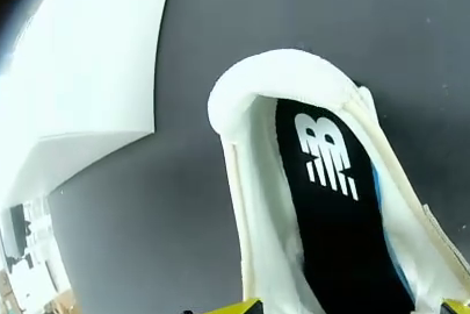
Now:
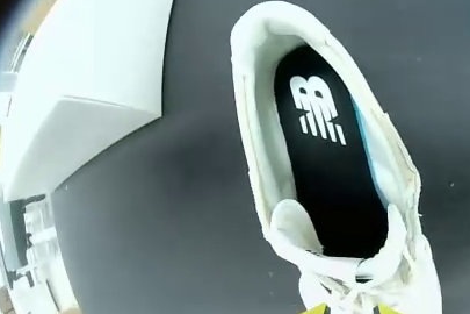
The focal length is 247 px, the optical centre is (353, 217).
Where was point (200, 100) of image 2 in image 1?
[193, 117]
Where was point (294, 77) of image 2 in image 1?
[299, 114]
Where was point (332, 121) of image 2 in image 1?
[344, 172]
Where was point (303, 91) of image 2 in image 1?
[311, 132]
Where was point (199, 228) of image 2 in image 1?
[197, 254]
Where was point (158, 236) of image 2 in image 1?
[156, 256]
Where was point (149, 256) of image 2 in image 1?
[147, 273]
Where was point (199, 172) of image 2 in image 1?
[195, 198]
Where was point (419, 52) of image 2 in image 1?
[444, 76]
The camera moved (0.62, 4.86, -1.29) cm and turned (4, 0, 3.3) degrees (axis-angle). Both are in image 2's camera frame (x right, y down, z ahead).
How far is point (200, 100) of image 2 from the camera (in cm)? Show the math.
In image 1: (193, 117)
Lens distortion: too large to triangulate
Depth ≈ 19.1 cm
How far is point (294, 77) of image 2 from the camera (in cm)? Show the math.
In image 1: (299, 114)
Lens distortion: too large to triangulate
Depth ≈ 15.4 cm
